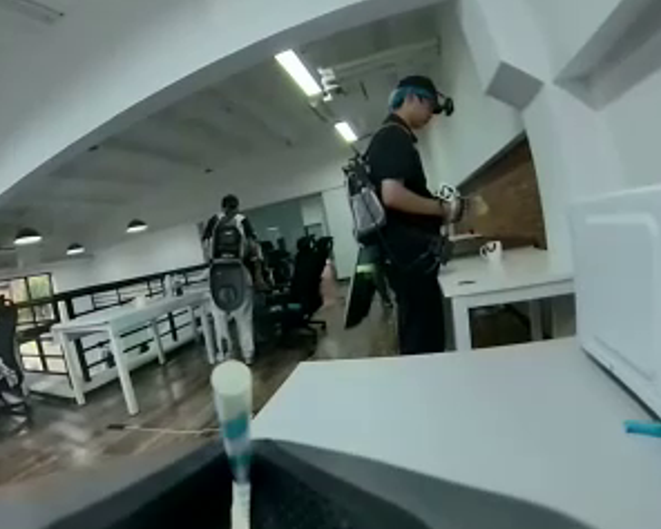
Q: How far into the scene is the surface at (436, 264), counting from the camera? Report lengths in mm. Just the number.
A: 1533
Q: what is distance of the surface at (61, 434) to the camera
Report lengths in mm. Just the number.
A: 1680
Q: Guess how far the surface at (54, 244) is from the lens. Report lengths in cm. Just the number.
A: 347.2
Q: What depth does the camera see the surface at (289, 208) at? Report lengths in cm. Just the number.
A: 497.0
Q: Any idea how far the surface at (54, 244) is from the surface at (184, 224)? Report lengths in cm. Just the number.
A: 183.1
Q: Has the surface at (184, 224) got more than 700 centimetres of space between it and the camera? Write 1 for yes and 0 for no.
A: 0
